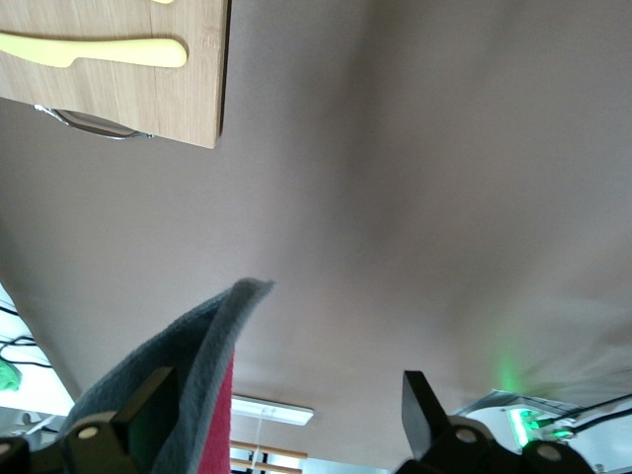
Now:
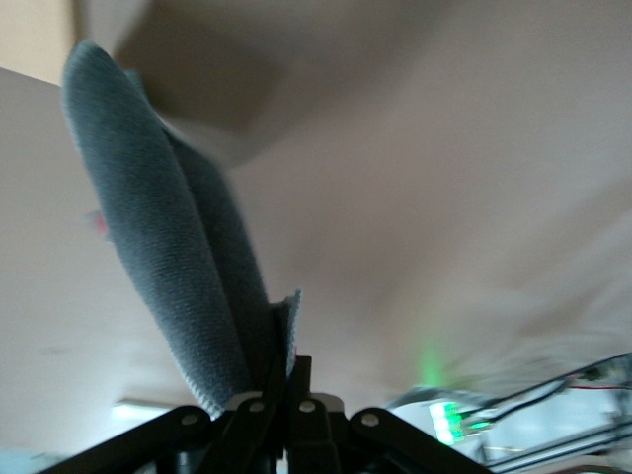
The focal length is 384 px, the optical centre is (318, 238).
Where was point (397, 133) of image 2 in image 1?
[473, 167]
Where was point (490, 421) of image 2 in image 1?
[571, 430]
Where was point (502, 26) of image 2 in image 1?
[567, 77]
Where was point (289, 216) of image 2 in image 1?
[377, 237]
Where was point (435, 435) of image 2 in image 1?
[514, 441]
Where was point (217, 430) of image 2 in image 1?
on the gripper
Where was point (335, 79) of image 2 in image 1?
[420, 128]
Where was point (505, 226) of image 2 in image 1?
[578, 241]
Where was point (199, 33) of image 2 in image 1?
[313, 102]
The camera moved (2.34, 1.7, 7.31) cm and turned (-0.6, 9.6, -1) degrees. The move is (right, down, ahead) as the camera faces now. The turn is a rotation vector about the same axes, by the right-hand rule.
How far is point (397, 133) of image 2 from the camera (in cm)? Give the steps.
Same point in image 1: (473, 167)
Lens distortion: small
With the camera's turn undone = (473, 167) rotated by (0.6, -9.6, 1) degrees = (404, 169)
Parallax in y = 169 − 133 = 36 px
Pixels from centre = 169 − 238 = -69 px
Depth = (focal length × move down − pixels from centre × move ahead) ÷ parallax = (384 × 1.7 − (-69) × 7.31) ÷ 36 = (652.8 − (-504.39)) ÷ 36 = 1157.19 ÷ 36 = 32.1 cm
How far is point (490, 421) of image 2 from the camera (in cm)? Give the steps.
Same point in image 1: (571, 430)
Lens distortion: small
With the camera's turn undone = (571, 430) rotated by (0.6, -9.6, 1) degrees = (483, 412)
Parallax in y = 412 − 421 = -9 px, too small to triangulate
Estimated depth ≈ 79.1 cm
